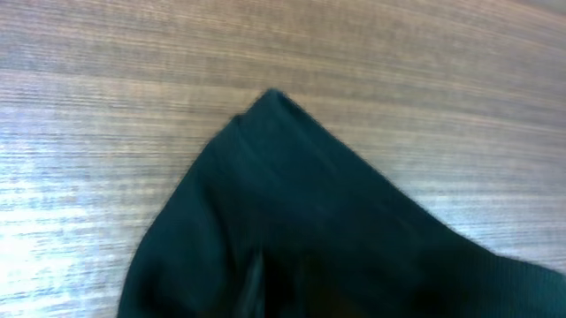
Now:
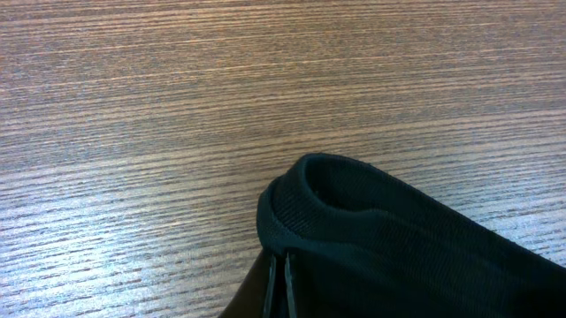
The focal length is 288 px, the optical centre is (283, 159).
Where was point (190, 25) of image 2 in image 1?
out of view
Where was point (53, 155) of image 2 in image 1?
out of view
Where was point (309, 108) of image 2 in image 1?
[272, 71]
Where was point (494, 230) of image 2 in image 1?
[416, 204]
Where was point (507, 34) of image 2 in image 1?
[446, 50]
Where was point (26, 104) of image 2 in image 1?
out of view
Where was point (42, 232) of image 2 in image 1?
out of view
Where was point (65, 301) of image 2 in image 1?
out of view
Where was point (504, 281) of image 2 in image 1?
[418, 246]
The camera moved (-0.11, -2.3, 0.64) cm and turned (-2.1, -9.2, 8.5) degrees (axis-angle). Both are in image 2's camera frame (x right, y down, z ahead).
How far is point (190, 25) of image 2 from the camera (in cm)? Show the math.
In image 1: out of view, so can't triangulate
Depth by eye ≈ 12.6 cm
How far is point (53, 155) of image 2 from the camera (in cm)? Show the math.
In image 1: out of view, so can't triangulate
Depth by eye ≈ 10.6 cm
